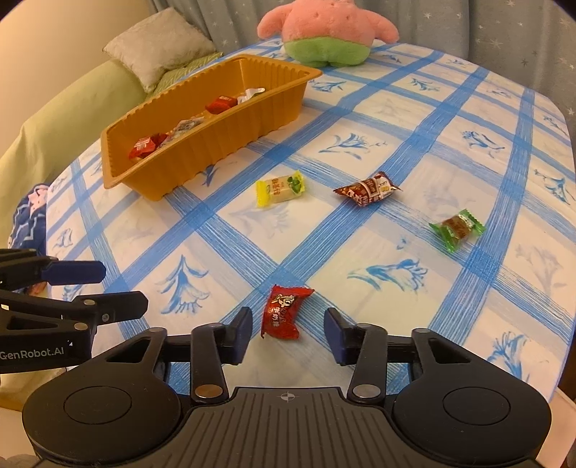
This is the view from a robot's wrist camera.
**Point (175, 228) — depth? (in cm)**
Roughly 25.1 centimeters

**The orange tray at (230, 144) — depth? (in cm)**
Roughly 28.7 centimeters

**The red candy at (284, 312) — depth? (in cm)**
Roughly 16.5 centimeters

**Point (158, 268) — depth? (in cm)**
Roughly 22.7 centimeters

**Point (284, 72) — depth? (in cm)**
Roughly 30.4 centimeters

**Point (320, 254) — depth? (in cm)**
Roughly 20.4 centimeters

